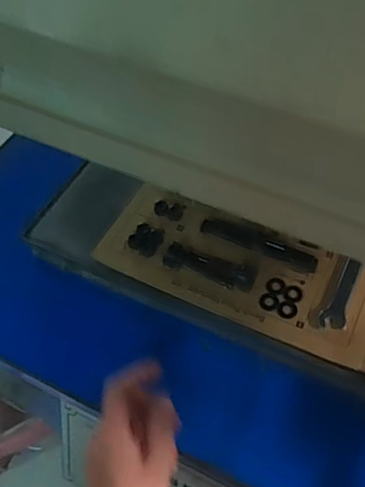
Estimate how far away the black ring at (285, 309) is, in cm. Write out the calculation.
Edge pixels: (276, 309), (297, 309)
Physical size ≈ 2.3 cm
Size in the image = 297 − 276 = 21 px
Focal length ≈ 500 px
Depth = focal length × physical size / size in the image = 500 × 2.3 / 21 = 54.8 cm
